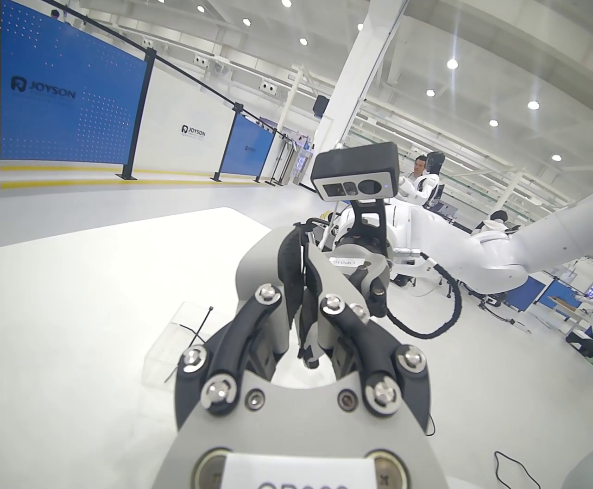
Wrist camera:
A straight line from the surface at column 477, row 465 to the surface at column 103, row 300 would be 5 ft long.
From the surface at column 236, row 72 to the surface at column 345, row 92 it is 9 ft.
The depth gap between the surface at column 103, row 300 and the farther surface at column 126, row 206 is 5 ft.
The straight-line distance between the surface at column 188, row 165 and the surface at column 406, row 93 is 15 ft.
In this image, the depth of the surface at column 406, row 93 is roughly 15 ft.
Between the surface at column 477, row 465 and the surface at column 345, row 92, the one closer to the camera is the surface at column 477, row 465.
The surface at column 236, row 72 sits 16 ft from the camera.
